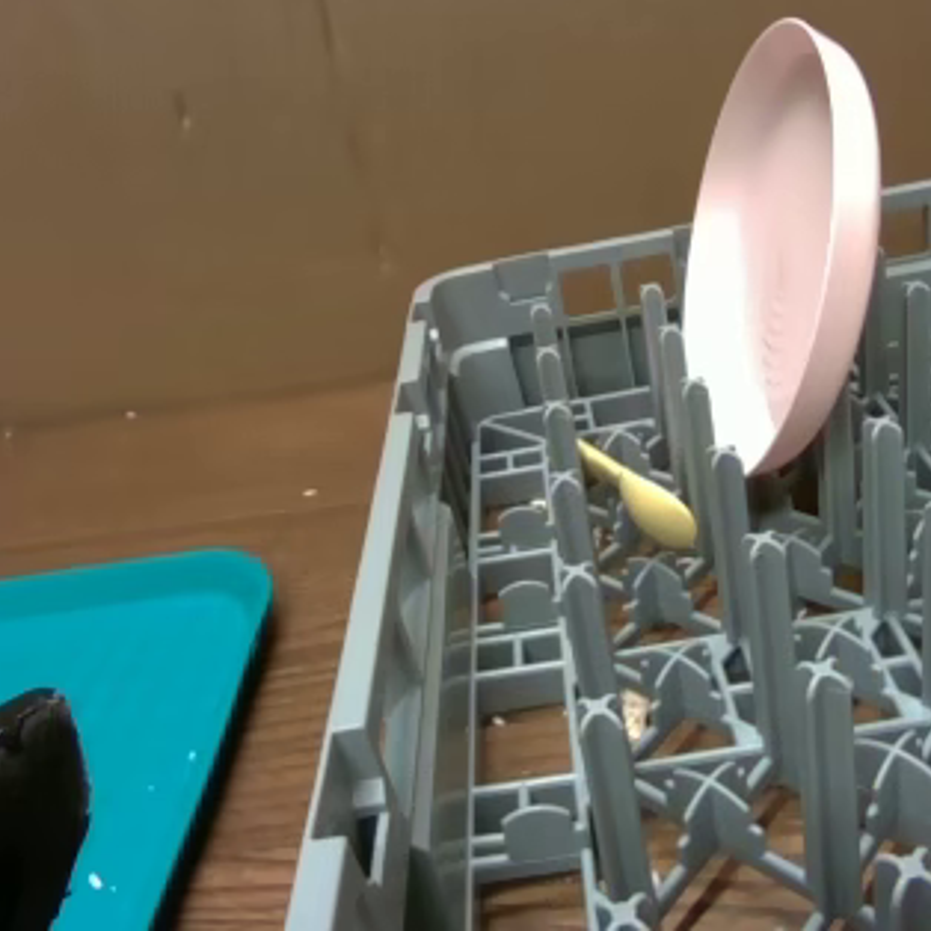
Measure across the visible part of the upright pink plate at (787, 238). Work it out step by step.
Real size ≈ 16.1 cm
Opposite edges: (751, 469), (814, 29)
Size in the image = √((814 - 751)² + (469 - 29)²) = 444 px
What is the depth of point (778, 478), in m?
0.39
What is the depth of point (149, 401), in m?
0.68
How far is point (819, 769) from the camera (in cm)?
22.3
